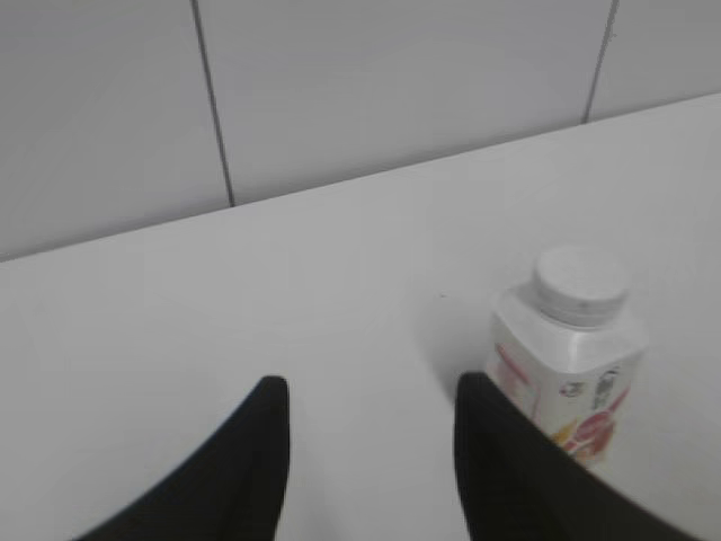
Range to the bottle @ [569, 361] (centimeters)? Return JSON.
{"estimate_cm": 23.4}

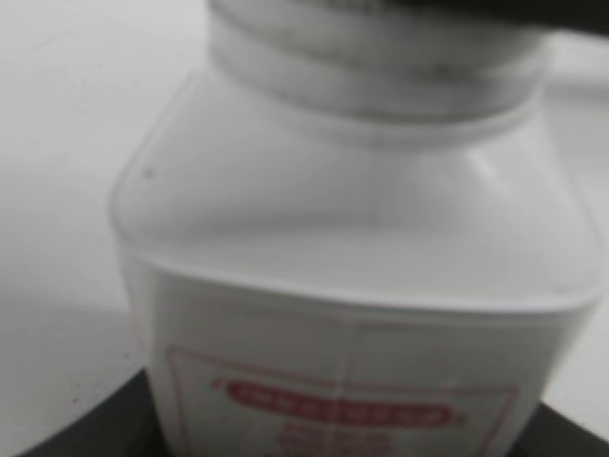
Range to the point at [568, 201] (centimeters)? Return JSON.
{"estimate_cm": 21.2}

